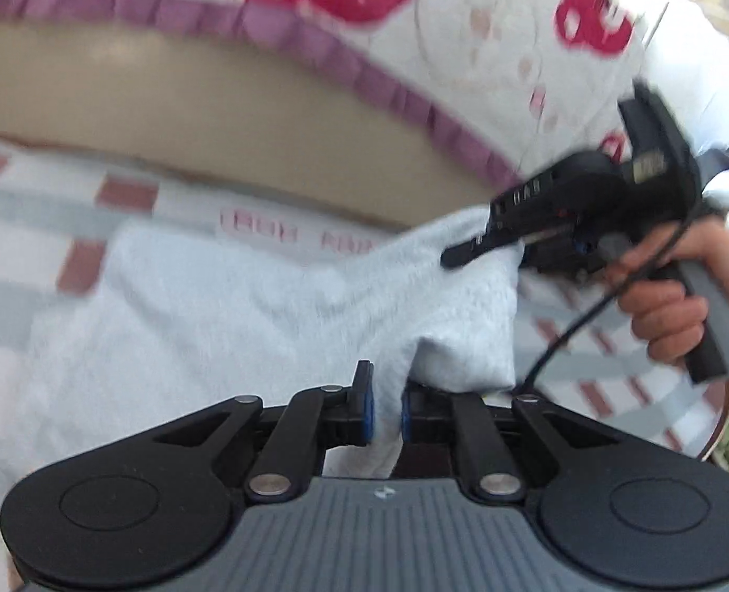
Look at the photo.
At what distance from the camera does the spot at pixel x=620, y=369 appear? 606 millimeters
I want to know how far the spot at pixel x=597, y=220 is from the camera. 180 millimeters
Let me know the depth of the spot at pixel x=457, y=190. 571 millimeters
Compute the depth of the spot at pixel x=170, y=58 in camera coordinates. 339 millimeters
